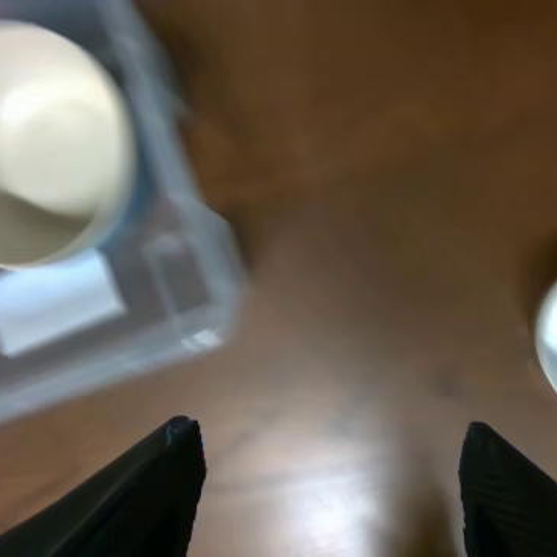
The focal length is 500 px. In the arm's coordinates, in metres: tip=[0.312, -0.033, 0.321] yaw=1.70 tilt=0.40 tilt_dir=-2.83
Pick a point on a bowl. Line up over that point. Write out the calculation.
Bowl: pixel (11, 126)
Going straight down, the gripper lands at: (357, 304)
Gap right in the picture ≈ -0.275 m
Gap up in the picture ≈ 0.144 m
Picture right, in the arm's axes = (cos(yaw), sin(yaw)) = (cos(1.70), sin(1.70)) = (-0.129, 0.992)
Picture up, in the arm's axes = (-sin(yaw), cos(yaw)) = (-0.992, -0.129)
Move = gap right × picture right + gap up × picture up = -0.275 × (-0.129, 0.992) + 0.144 × (-0.992, -0.129) = (-0.107, -0.291) m
New position = tip + move = (0.312, -0.033) + (-0.107, -0.291) = (0.205, -0.324) m
Distance to move = √((-0.107)² + (-0.291)²) = 0.310 m
Lined up before moving (within 0.02 m)? 0.310 ≥ 0.02, so no
